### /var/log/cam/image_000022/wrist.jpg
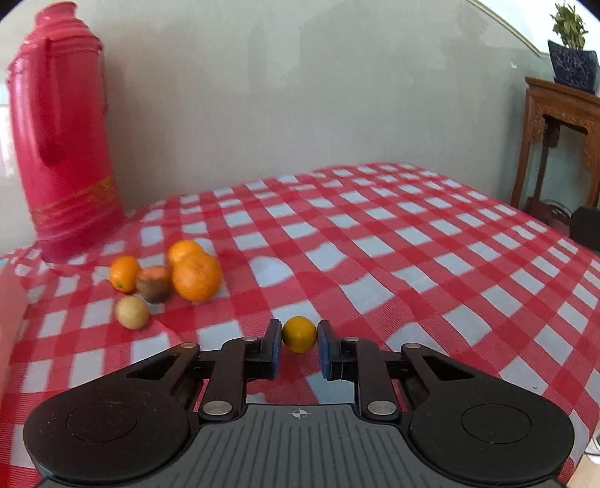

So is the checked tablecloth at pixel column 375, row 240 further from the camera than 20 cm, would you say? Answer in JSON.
{"value": true}
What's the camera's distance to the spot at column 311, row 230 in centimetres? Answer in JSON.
{"value_cm": 29.6}
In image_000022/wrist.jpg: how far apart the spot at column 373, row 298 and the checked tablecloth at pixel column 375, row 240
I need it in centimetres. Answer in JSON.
{"value_cm": 9.7}
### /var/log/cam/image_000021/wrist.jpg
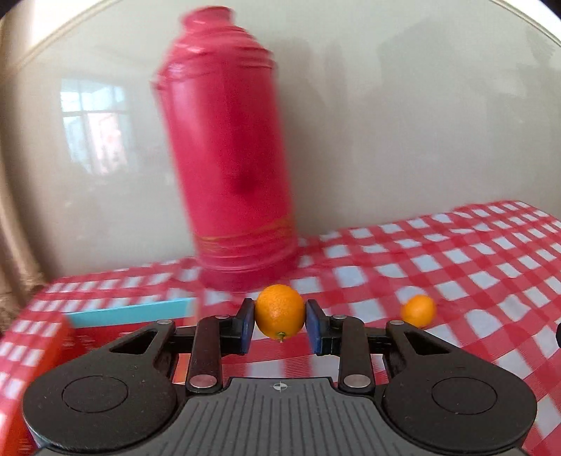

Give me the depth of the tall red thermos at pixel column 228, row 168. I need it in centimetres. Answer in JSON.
{"value_cm": 24.9}
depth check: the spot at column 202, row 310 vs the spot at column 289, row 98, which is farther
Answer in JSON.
{"value": "spot at column 289, row 98"}
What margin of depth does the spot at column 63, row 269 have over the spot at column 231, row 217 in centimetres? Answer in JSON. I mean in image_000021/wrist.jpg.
{"value_cm": 17.1}
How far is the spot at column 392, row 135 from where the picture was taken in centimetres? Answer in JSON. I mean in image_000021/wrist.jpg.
{"value_cm": 39.1}
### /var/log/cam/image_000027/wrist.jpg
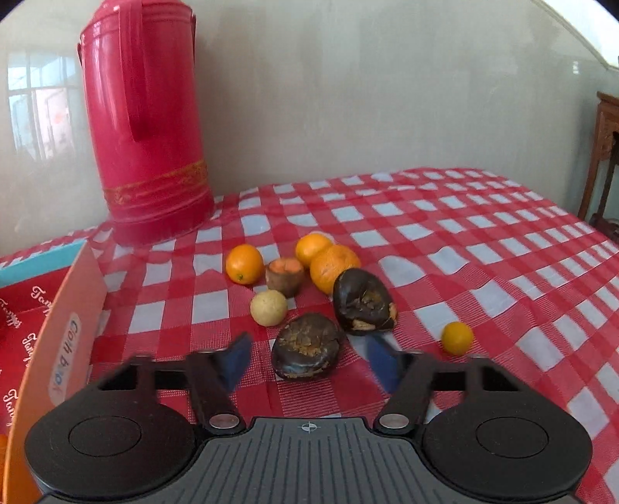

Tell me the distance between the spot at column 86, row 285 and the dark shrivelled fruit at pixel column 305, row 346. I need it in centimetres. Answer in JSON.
{"value_cm": 18.3}
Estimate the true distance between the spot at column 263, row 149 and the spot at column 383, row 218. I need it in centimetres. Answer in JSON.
{"value_cm": 22.6}
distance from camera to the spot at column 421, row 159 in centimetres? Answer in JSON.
{"value_cm": 50.1}
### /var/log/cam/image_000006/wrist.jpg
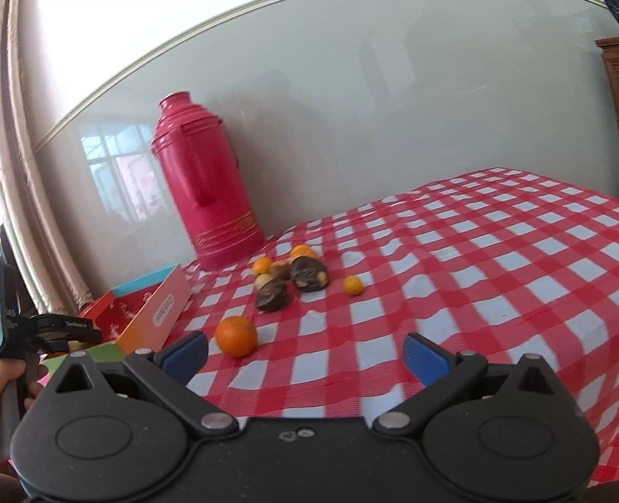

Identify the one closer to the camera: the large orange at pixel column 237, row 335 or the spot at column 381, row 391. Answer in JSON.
{"value": "spot at column 381, row 391"}
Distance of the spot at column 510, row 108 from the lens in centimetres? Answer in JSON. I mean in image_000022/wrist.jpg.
{"value_cm": 66.0}
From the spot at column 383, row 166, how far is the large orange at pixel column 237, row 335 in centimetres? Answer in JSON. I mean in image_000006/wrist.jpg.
{"value_cm": 50.5}
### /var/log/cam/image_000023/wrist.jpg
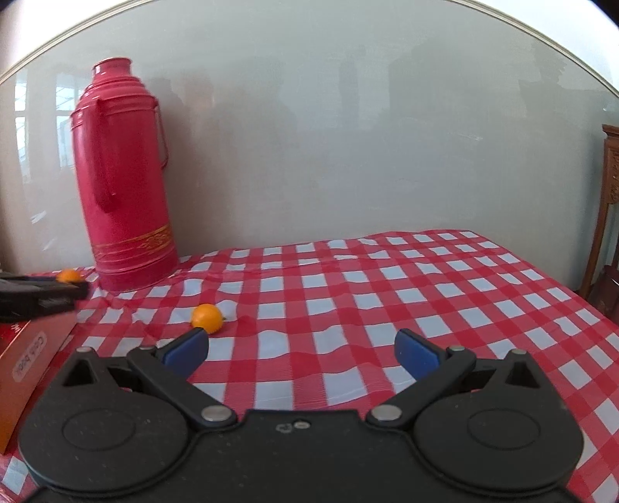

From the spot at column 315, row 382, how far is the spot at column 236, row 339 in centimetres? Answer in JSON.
{"value_cm": 9.4}
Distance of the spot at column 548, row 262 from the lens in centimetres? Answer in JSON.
{"value_cm": 60.9}
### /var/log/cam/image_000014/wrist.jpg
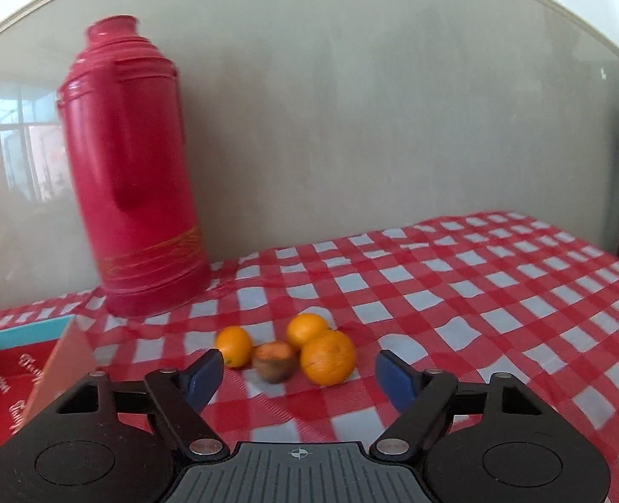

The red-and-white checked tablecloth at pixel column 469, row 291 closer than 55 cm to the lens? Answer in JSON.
{"value": true}
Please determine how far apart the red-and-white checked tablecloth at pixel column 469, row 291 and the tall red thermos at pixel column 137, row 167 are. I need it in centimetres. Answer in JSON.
{"value_cm": 35.6}
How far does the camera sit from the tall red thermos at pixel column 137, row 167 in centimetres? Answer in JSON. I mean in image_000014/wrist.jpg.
{"value_cm": 27.1}
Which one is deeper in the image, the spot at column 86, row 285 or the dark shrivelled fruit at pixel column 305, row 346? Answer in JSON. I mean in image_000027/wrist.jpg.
{"value": "spot at column 86, row 285"}
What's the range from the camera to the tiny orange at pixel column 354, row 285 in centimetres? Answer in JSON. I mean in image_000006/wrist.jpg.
{"value_cm": 30.0}
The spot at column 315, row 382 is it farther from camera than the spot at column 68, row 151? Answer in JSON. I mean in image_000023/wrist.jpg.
{"value": false}
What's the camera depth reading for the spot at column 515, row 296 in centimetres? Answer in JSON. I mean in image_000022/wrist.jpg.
{"value_cm": 18.9}
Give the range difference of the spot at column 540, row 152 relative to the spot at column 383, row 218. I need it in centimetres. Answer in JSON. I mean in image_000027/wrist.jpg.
{"value_cm": 24.0}
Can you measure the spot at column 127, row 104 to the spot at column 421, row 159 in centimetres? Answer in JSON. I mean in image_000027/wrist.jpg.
{"value_cm": 49.5}
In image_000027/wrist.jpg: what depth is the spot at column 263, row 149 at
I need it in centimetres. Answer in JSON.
{"value_cm": 42.3}
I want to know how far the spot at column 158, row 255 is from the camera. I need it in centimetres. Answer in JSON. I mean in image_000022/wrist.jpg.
{"value_cm": 26.5}
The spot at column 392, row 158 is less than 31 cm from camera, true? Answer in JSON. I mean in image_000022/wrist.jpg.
{"value": false}
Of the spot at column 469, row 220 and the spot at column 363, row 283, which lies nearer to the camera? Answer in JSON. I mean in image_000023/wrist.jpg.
{"value": "spot at column 363, row 283"}
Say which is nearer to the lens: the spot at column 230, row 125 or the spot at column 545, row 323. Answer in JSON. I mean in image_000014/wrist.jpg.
{"value": "spot at column 545, row 323"}
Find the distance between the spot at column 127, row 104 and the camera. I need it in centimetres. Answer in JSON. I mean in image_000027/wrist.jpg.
{"value_cm": 20.9}
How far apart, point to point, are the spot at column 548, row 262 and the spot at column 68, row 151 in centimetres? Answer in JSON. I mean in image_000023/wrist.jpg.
{"value_cm": 122.7}
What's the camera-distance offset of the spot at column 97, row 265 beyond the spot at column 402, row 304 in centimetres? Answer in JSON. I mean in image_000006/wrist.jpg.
{"value_cm": 46.6}
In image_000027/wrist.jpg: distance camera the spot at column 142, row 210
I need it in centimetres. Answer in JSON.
{"value_cm": 27.9}
